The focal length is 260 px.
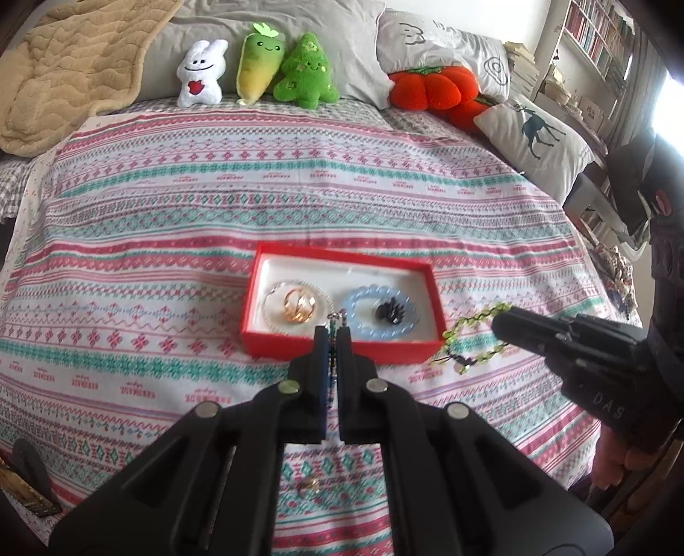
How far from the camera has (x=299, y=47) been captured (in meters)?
0.46

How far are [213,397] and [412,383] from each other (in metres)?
0.19

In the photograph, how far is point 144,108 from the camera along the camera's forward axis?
0.43 meters

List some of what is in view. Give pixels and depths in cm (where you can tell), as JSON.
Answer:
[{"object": "green tree plush", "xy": [308, 71], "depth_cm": 47.9}, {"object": "dark beaded chain", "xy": [332, 364]}, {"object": "green beaded bracelet", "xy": [478, 337]}, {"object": "pale blue bead bracelet", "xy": [409, 326]}, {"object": "red pumpkin cushion", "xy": [435, 87], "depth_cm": 61.3}, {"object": "clear bead bracelet", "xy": [298, 305]}]

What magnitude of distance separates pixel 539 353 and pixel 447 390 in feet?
0.48

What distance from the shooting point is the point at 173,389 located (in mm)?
173

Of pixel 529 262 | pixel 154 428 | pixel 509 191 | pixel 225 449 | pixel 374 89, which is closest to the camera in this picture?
pixel 225 449

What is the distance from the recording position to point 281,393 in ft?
0.25

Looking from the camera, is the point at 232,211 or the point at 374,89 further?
the point at 374,89

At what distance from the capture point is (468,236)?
38.7 centimetres

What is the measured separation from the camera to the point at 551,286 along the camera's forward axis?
1.133 ft

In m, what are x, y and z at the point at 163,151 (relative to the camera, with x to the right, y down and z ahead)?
(-0.277, -0.195, 0.337)

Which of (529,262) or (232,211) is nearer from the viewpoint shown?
(232,211)

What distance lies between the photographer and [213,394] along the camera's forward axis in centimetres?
18.7

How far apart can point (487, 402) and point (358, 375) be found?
0.25m

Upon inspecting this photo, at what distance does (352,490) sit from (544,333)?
0.18 meters

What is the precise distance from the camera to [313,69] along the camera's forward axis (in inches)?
18.83

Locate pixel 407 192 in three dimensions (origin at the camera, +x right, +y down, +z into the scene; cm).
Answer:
(12.9, -13.1, 41.9)
